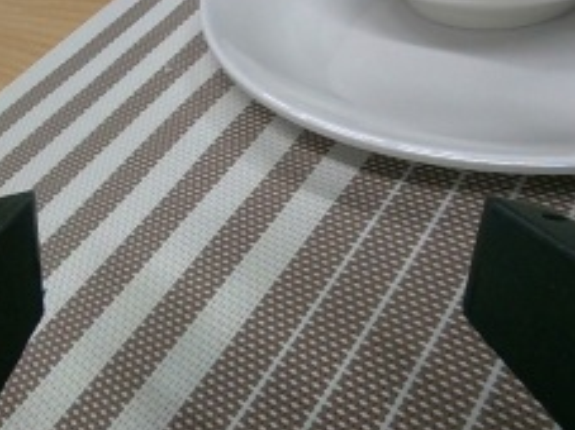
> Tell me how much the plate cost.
Can't tell from the photo.
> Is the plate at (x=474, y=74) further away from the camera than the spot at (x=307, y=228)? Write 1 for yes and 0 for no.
1
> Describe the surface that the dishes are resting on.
They rest on a striped woven placemat on a wooden table.
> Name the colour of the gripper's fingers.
The gripper's fingers are black.
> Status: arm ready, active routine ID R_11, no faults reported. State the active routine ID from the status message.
The active routine ID is R_11.
